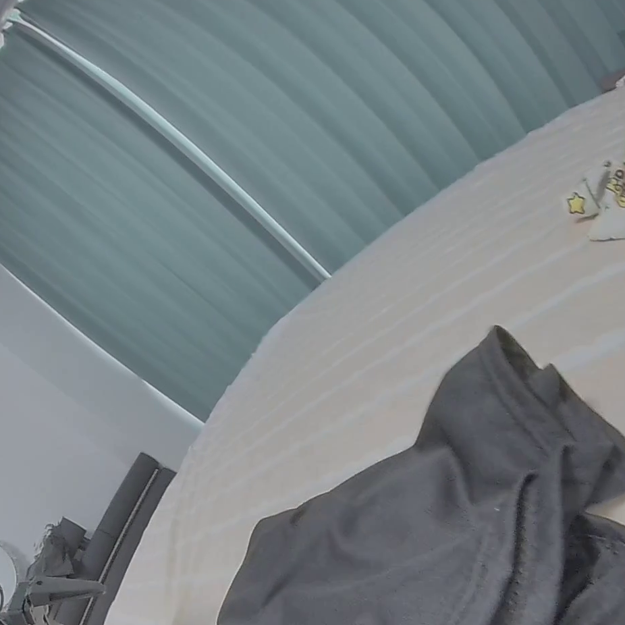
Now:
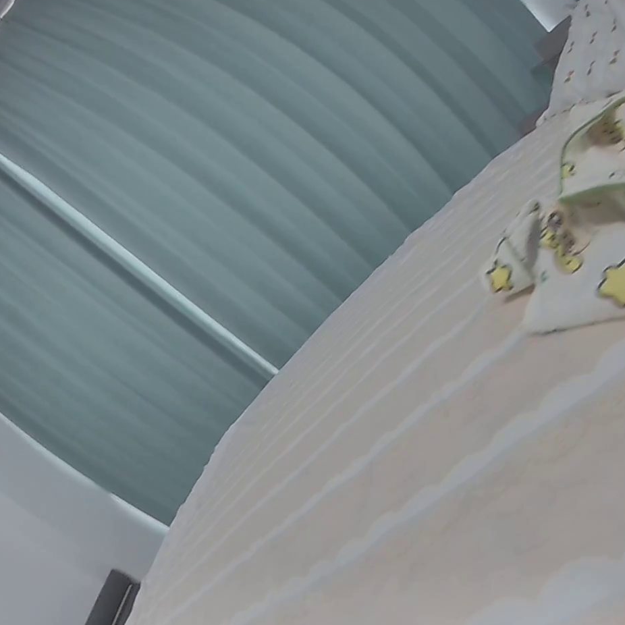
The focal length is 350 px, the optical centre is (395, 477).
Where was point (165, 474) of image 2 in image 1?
[204, 367]
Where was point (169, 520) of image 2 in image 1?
[203, 407]
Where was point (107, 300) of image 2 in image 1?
[167, 191]
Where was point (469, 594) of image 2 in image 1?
[552, 351]
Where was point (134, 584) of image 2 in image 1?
[162, 468]
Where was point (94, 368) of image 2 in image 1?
[144, 257]
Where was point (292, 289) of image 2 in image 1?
[355, 198]
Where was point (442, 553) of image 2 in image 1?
[533, 339]
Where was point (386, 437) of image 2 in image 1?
[482, 296]
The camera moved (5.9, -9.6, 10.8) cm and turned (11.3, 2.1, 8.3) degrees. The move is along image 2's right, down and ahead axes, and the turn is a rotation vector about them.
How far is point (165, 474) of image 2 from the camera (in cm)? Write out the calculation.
In image 1: (204, 367)
Lens distortion: too large to triangulate
Depth ≈ 193.1 cm
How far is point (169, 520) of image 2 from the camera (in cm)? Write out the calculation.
In image 1: (203, 407)
Lens distortion: too large to triangulate
Depth ≈ 219.6 cm
